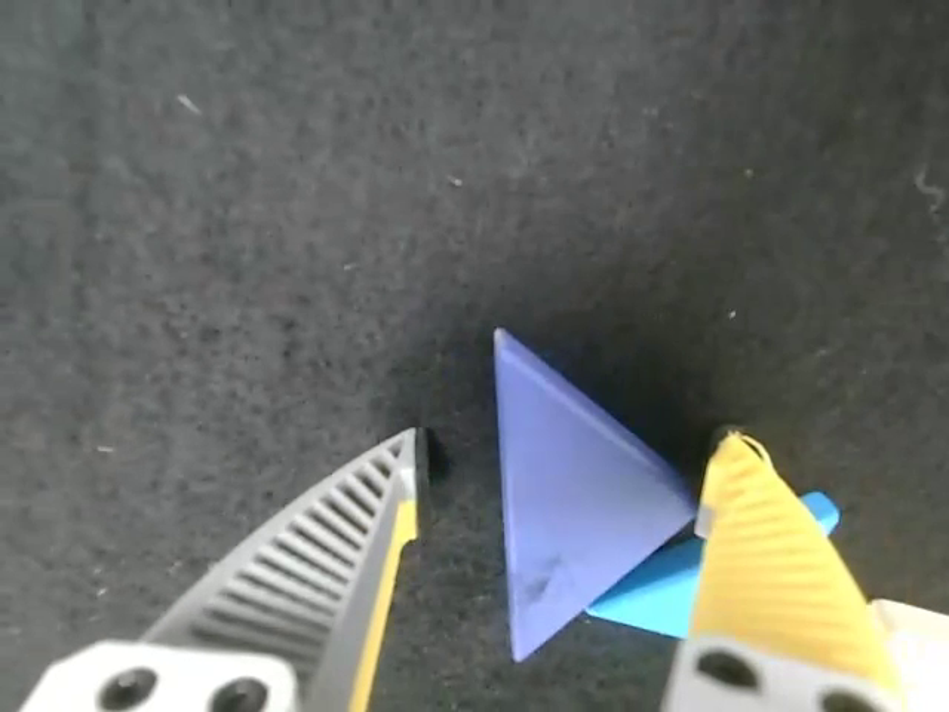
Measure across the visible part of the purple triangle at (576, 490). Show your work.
Actual size ≈ 3.1 cm
Edge pixels: (501, 495), (682, 485)
Apparent size = √((682 − 501)² + (495 − 485)²) = 181 px
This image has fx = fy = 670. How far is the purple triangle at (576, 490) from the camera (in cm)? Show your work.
Distance from the camera = focal length × actual size / apparent size = 670 × 3.1 / 181 = 11.5 cm
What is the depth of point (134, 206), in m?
0.10
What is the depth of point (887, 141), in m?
0.09
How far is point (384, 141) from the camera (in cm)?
9.3
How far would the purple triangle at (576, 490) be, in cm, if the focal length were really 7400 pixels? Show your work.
Distance from the camera = focal length × actual size / apparent size = 7400 × 3.1 / 181 = 126.7 cm
